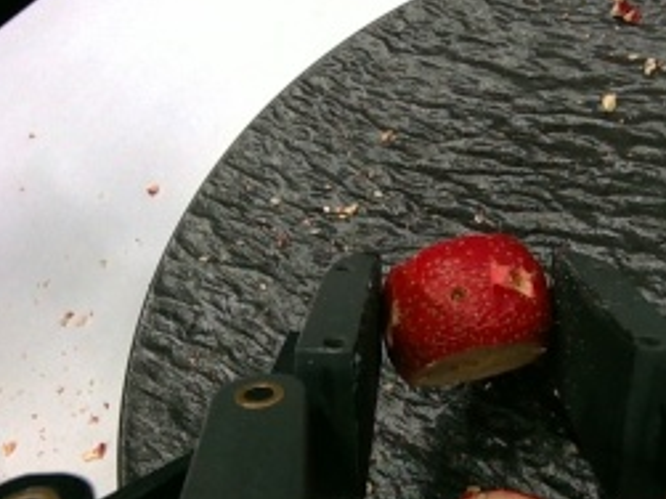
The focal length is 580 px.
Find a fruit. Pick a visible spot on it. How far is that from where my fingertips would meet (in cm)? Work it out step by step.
Where the fingertips would meet: at (466, 288), depth: about 11.2 cm
Fruit: at (465, 301), depth: about 8.9 cm
Forward = object depth - fingertip depth = 8.9 - 11.2 = -2.3 cm
Right of the fingertips: about -0.2 cm
Down from the fingertips: about 0.1 cm
Distance = sqrt(forward^2 + right^2 + down^2) = sqrt((-2.3)^2 + (-0.2)^2 + 0.1^2) = 2.3 cm
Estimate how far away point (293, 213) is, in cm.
16.1
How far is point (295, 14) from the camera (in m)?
0.25
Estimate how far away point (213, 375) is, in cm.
13.9
